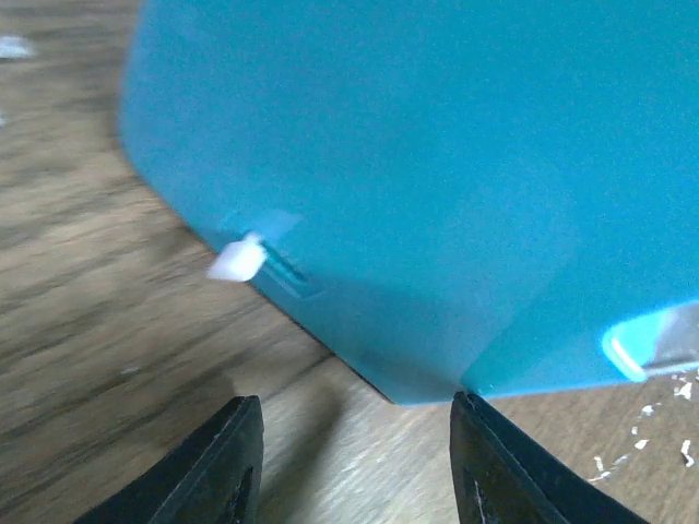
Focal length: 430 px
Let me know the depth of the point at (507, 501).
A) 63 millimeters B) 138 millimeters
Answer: A)
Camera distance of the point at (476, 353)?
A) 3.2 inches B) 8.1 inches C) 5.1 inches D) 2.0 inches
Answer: A)
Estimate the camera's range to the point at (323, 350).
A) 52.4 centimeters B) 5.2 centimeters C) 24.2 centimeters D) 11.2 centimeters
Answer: D)
